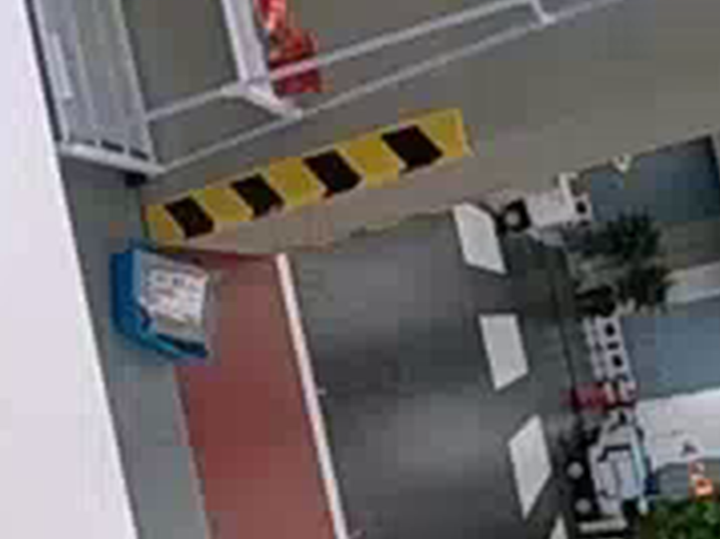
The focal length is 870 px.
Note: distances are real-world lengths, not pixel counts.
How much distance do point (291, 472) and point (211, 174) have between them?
106.9cm

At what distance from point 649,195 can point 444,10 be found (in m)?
12.246

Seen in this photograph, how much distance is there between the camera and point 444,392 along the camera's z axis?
489.0cm

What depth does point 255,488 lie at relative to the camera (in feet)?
7.944

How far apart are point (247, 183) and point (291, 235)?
1.699 feet

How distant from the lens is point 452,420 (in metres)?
4.936

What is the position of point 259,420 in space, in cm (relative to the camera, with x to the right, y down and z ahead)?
(-30.3, 45.2, 257.4)

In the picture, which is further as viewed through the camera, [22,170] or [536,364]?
[536,364]

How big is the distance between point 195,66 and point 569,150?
947 mm

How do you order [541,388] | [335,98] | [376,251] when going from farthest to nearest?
1. [541,388]
2. [376,251]
3. [335,98]

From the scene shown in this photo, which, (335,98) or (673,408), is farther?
(673,408)

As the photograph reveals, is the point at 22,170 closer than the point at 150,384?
Yes

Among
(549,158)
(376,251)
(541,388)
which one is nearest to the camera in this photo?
(549,158)

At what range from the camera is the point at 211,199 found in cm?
209.0

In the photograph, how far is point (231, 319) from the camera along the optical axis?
256.3 centimetres

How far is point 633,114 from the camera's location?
2074mm

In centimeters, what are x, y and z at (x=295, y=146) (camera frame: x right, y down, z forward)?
(-15.2, -27.5, 200.6)

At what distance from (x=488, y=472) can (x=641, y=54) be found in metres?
4.078

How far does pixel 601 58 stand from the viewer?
183.5 cm

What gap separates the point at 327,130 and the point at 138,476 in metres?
0.881

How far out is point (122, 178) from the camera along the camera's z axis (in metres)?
2.089

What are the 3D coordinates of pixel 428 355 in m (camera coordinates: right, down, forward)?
(0.349, 0.469, 4.762)

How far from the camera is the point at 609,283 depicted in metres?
13.645
